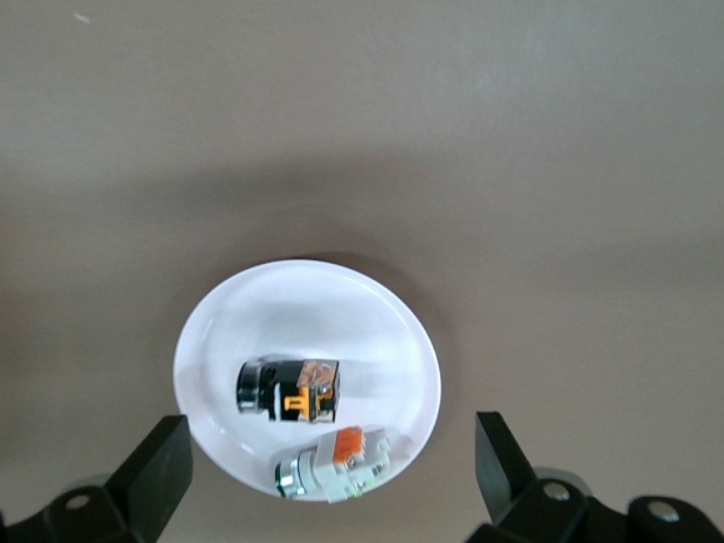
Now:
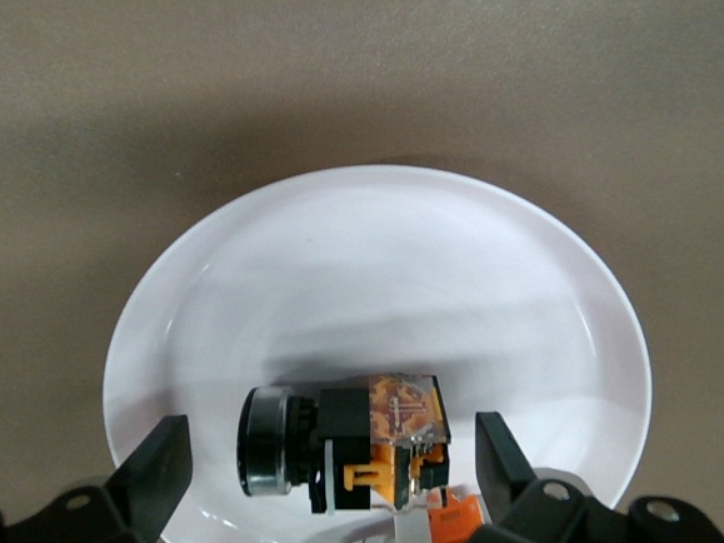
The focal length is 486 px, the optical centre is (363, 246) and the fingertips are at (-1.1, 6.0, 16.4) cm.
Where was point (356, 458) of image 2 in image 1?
[291, 393]
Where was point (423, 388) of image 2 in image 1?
[330, 366]
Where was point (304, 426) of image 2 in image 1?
[268, 379]
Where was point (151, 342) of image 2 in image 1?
[198, 338]
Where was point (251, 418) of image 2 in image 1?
[243, 376]
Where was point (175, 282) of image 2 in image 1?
[212, 308]
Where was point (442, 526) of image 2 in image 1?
[341, 443]
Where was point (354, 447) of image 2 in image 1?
[290, 388]
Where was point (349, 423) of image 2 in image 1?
[289, 377]
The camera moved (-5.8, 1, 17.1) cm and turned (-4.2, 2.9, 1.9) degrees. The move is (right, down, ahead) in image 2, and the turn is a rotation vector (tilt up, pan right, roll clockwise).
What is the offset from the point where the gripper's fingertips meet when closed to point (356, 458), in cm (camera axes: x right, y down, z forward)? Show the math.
In image 1: (291, 393)
Lens distortion: small
Without the rotation = (291, 393) rotated by (4.2, -2.9, -1.9) degrees = (272, 359)
Shift in y = 359 − 458 = -99 px
Pixels from centre = 359 − 246 = 113 px
Depth = (focal length × move down − pixels from centre × move ahead) ÷ shift = (486 × 1 − 113 × 17.1) ÷ (-99) = (486 − 1932.3) ÷ (-99) = -1446.3 ÷ (-99) = 14.6 cm
Right of the camera = (x − centre x) × depth ÷ focal length = (356 − 363) × 14.6 ÷ 486 = -0.2 cm
Down from the camera = (y − centre y) × depth ÷ focal length = (458 − 246) × 14.6 ÷ 486 = 6.4 cm
Offset = (right, down, depth) − fingertips = (-0.2, 6.4, 14.6) − (-1.1, 6.0, 16.4) = (0.9, 0.4, -1.8) cm
Would the fingertips close on that exact spot? yes
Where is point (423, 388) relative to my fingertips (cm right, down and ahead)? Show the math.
In image 1: (330, 366)
Lens distortion: small
Without the rotation = (330, 366) rotated by (4.2, -2.9, -1.9) degrees = (309, 331)
Shift in x = 309 − 423 = -114 px
Pixels from centre = 309 − 363 = -54 px
Depth = (focal length × move right − pixels from centre × move ahead) ÷ shift = (486 × (-5.8) − (-54) × 17.1) ÷ (-114) = (-2818.8 − (-923.4)) ÷ (-114) = -1895.4 ÷ (-114) = 16.6 cm
Right of the camera = (x − centre x) × depth ÷ focal length = (423 − 363) × 16.6 ÷ 486 = 2.0 cm
Down from the camera = (y − centre y) × depth ÷ focal length = (388 − 246) × 16.6 ÷ 486 = 4.9 cm
Offset = (right, down, depth) − fingertips = (2.0, 4.9, 16.6) − (-1.1, 6.0, 16.4) = (3.1, -1.1, 0.2) cm
Would the fingertips close on that exact spot? maybe
